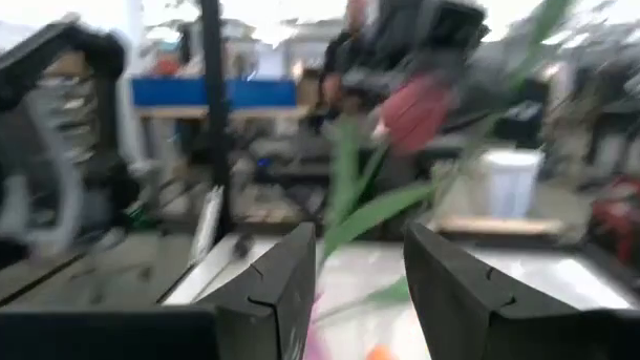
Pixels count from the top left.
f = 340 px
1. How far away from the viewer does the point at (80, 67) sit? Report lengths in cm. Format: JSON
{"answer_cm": 67.0}
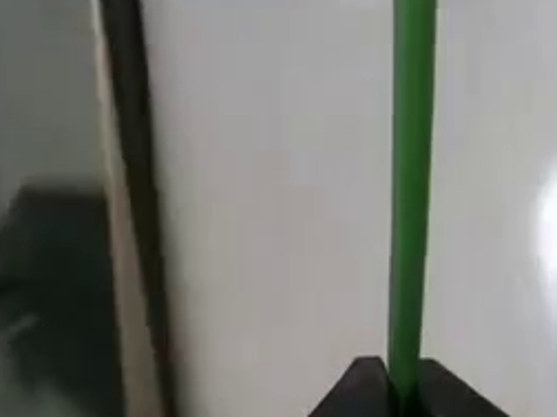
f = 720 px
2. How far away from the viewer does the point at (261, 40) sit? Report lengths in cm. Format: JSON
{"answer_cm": 45.7}
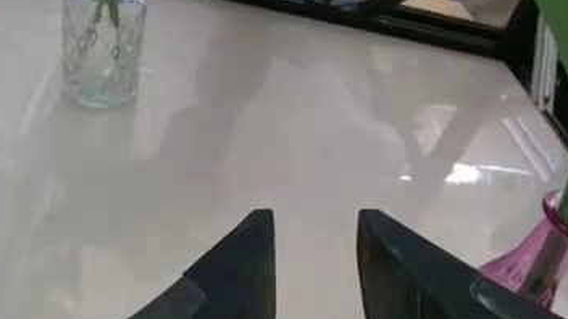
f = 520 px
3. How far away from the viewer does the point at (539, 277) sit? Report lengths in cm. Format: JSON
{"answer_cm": 26.5}
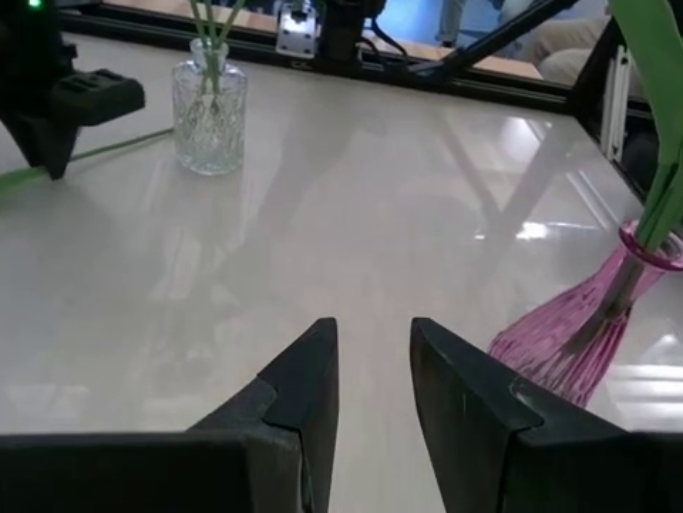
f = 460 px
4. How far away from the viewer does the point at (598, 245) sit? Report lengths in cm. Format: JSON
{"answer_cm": 48.5}
